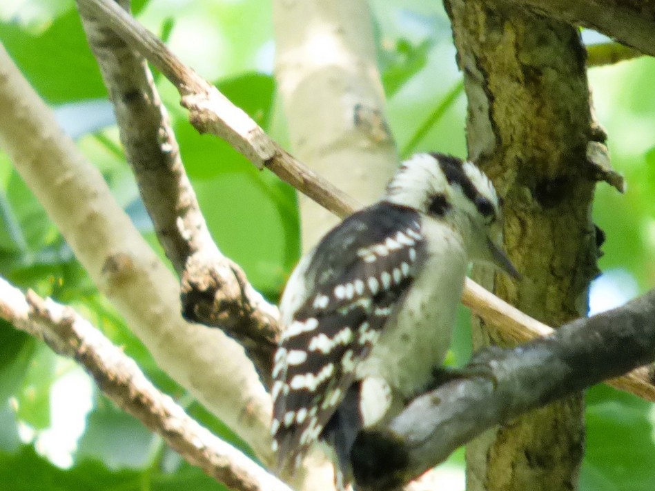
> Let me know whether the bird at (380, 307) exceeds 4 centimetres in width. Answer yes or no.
Yes
